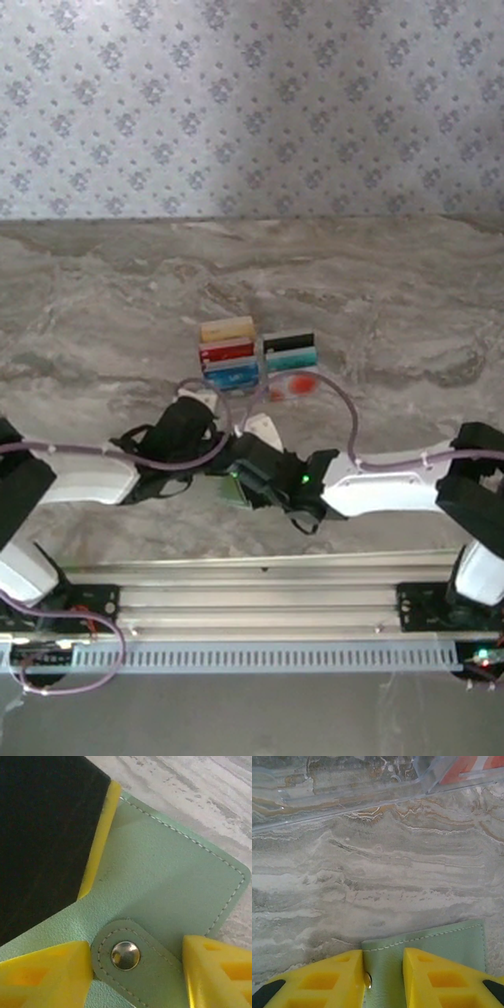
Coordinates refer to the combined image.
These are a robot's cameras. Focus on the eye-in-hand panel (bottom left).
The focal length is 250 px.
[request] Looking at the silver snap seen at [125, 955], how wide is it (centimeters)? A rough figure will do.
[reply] 1 centimeter
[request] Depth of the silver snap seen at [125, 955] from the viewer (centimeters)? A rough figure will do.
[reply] 9 centimeters
